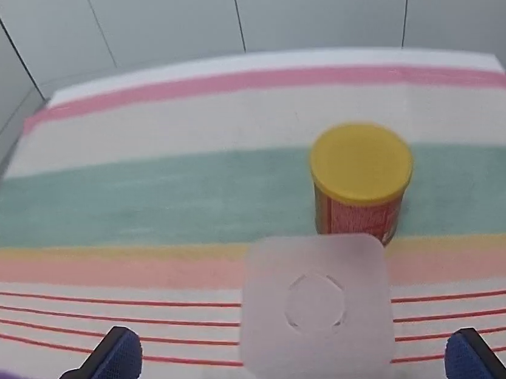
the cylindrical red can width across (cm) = 5.1
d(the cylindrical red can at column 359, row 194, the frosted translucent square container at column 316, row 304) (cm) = 6.1
